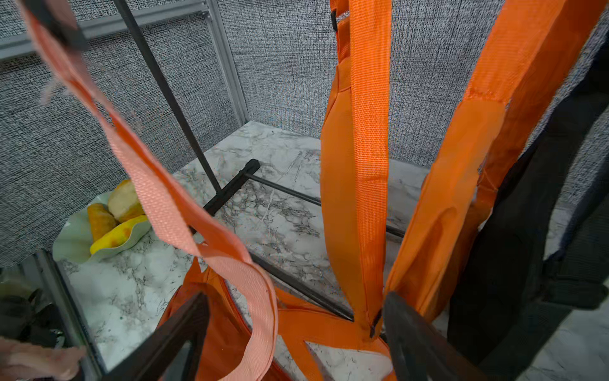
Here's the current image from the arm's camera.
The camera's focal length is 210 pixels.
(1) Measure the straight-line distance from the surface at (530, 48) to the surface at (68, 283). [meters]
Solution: roughly 0.784 m
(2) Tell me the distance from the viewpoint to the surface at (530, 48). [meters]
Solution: I'd estimate 0.107 m.
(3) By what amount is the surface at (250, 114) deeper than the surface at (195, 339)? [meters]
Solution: by 0.863 m
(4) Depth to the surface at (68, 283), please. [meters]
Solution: 0.480 m.
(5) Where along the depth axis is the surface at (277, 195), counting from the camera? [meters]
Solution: I'd estimate 0.589 m.
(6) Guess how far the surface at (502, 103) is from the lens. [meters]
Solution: 0.120 m or so.
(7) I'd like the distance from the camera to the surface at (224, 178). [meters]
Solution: It's roughly 0.682 m from the lens.
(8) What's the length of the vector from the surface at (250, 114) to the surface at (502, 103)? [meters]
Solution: roughly 0.920 m
